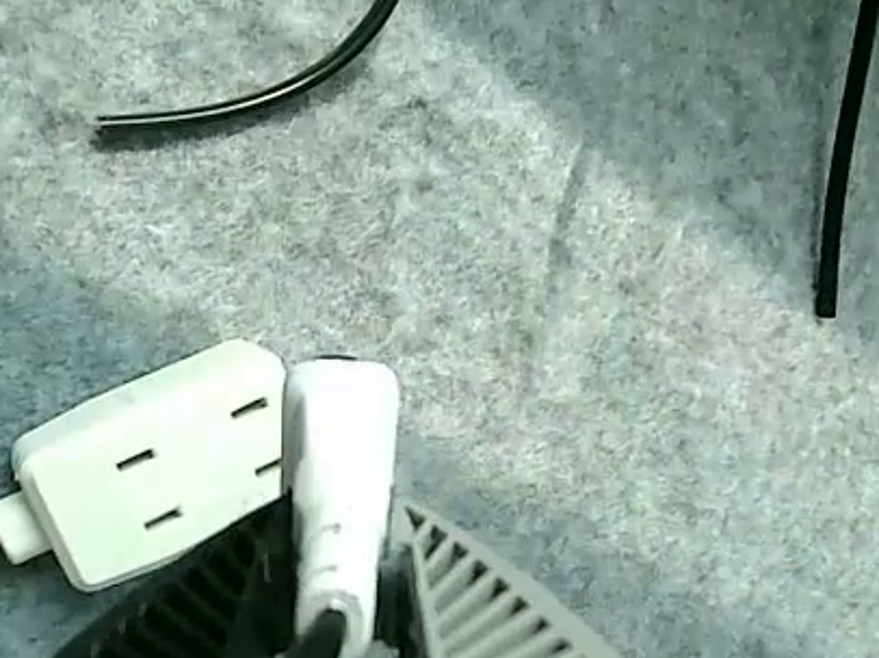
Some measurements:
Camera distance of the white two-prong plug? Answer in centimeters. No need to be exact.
Its depth is about 12 cm.

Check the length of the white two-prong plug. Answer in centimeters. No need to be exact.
Estimated 3 cm.

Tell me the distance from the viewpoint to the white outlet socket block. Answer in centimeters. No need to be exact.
About 17 cm.

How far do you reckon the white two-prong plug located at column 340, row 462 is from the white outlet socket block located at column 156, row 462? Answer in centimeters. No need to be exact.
That's roughly 6 cm.

